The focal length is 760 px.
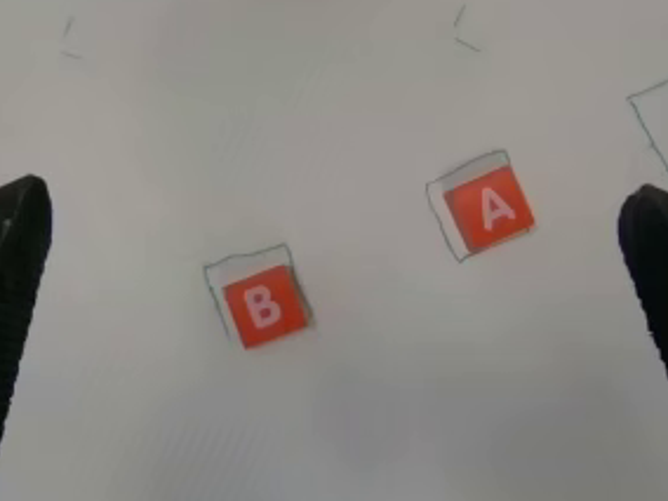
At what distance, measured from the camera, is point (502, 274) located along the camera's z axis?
0.36 m

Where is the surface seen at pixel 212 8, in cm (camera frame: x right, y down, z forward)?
(-5.8, -11.5, 35.4)

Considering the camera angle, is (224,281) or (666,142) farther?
(666,142)

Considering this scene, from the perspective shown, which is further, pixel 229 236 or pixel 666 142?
pixel 666 142

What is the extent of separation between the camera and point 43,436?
0.34 meters

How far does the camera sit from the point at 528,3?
0.37m

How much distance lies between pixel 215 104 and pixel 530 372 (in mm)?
192

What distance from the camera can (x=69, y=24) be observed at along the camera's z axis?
34.7 cm

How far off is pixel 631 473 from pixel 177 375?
8.44 inches

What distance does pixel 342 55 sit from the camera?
0.36 m

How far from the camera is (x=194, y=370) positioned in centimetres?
34.5

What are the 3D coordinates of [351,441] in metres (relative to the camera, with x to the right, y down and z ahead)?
(0.007, 0.087, 0.351)

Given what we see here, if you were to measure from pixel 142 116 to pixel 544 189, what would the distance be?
192 millimetres

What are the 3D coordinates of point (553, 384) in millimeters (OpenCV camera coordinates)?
(101, 62, 362)

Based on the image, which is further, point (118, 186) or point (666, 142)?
point (666, 142)

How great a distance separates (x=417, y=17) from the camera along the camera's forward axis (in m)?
0.36

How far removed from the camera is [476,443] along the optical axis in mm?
357

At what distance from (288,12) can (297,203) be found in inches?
3.58

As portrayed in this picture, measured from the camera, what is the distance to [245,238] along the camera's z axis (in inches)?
13.81

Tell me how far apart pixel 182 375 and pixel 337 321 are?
75mm

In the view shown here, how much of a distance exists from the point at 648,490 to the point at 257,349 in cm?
19.2
